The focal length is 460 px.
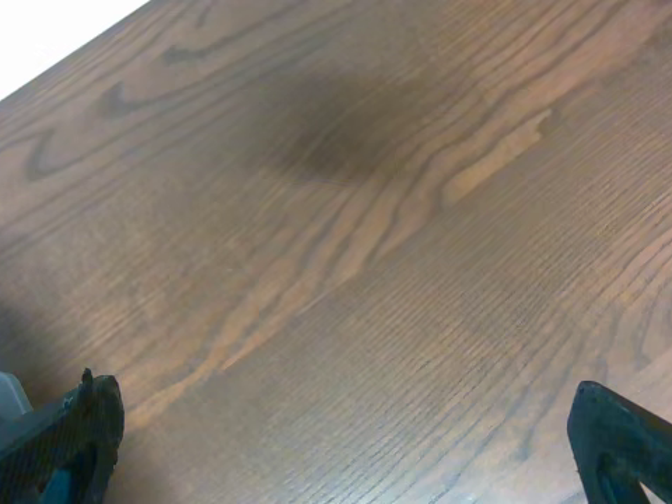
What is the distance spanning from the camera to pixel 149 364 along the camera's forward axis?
371mm

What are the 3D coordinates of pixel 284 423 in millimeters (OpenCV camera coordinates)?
(-39, 131, 347)

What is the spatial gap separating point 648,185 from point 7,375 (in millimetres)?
542

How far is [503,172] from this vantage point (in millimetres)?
371

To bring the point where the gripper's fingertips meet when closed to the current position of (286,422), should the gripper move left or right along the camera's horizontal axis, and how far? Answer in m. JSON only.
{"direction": "left", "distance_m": 0.039}

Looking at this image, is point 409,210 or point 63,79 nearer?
point 409,210

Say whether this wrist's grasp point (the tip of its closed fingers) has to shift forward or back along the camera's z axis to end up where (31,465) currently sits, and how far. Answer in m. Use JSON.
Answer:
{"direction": "back", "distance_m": 0.025}

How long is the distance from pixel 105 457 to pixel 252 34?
1.402 ft

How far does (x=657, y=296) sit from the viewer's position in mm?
333

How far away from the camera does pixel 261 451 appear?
0.344m

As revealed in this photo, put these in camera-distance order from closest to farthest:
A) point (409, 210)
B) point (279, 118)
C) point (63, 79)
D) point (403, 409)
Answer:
1. point (403, 409)
2. point (409, 210)
3. point (279, 118)
4. point (63, 79)

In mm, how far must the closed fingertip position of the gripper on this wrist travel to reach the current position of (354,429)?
264

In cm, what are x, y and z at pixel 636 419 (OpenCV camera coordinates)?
(5.0, 2.8, 7.4)

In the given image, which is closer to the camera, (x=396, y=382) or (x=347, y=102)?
(x=396, y=382)

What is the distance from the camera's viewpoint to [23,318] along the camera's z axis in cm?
39.5

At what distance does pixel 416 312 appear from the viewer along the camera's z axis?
1.160 ft

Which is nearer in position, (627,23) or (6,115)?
(627,23)

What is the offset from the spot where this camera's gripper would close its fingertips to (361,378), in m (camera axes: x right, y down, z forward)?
(0.018, 0.062, 0.252)

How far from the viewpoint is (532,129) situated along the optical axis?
0.377 metres

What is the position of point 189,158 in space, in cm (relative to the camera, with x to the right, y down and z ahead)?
(-13.2, -8.4, 41.1)

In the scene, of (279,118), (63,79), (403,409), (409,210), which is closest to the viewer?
(403,409)

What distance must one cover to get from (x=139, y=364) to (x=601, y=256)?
0.377m

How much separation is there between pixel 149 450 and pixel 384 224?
0.843 ft

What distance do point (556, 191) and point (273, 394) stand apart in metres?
0.277

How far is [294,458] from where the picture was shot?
1.115 ft

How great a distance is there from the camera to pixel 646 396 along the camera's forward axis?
0.319m

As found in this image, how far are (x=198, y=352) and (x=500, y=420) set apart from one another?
23.8 cm
